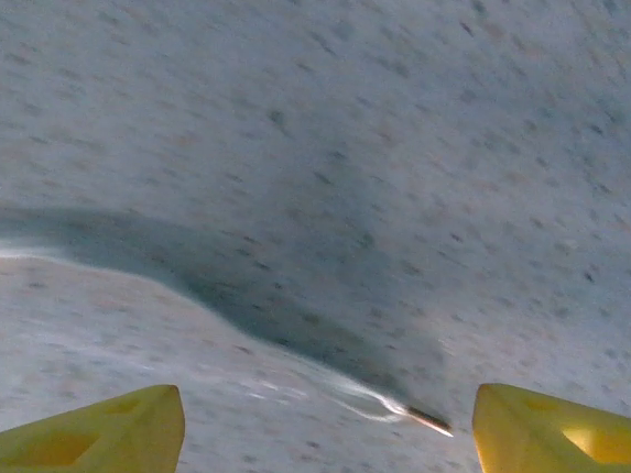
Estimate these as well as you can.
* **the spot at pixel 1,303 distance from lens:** 13.0 centimeters
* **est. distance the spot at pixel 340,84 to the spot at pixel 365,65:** 0.8 centimeters
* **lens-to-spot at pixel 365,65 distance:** 11.4 centimeters
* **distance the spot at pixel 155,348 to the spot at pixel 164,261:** 2.8 centimeters
